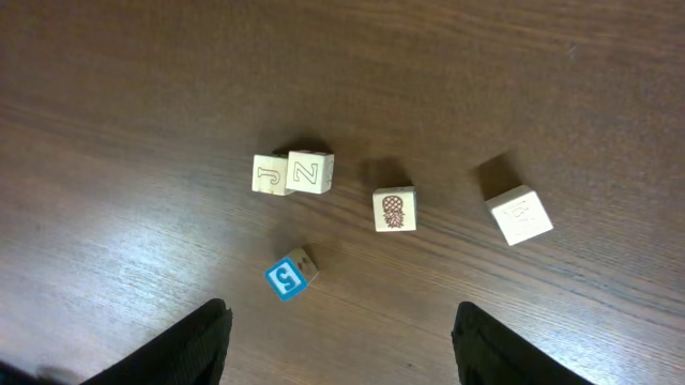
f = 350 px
(1) To get to the pale block seen at x=310, y=165, must the cube seen at x=517, y=209 move right or left in the picture?
Solution: left
(2) Would a 0.071 meters gap between the fingers be too small for the pale block seen at x=310, y=165? Return a boolean.
Solution: False
